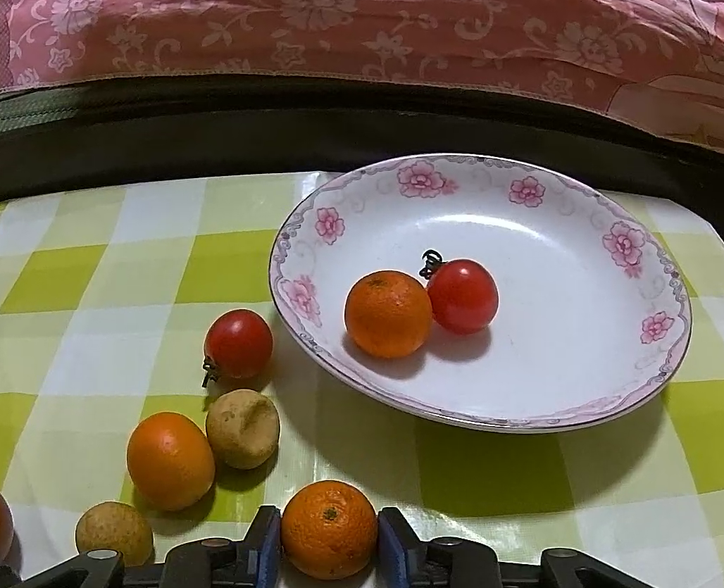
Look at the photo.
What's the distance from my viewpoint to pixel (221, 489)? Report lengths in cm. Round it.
17
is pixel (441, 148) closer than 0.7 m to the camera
Yes
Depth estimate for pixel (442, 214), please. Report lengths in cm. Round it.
28
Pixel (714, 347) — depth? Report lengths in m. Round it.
0.22
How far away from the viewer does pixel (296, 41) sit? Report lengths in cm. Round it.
30
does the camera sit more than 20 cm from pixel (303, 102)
Yes
